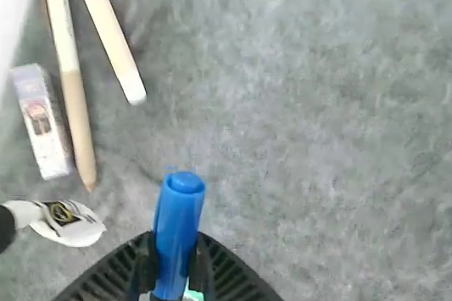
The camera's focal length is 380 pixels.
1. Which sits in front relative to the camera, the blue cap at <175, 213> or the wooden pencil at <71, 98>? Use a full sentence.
Comparing how far the blue cap at <175, 213> and the wooden pencil at <71, 98> are from the camera, the nearer is the blue cap.
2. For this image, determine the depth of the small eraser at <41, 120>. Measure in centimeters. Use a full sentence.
The camera sees the small eraser at <41, 120> at a depth of 21.4 cm.
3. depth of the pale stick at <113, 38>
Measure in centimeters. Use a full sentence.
The distance between the lens and the pale stick at <113, 38> is 21.0 cm.
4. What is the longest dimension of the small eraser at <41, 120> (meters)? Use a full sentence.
The overall length of the small eraser at <41, 120> works out to 0.064 m.
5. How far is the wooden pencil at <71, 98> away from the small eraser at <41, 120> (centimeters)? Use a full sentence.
distance from the wooden pencil at <71, 98> to the small eraser at <41, 120> is roughly 2.1 cm
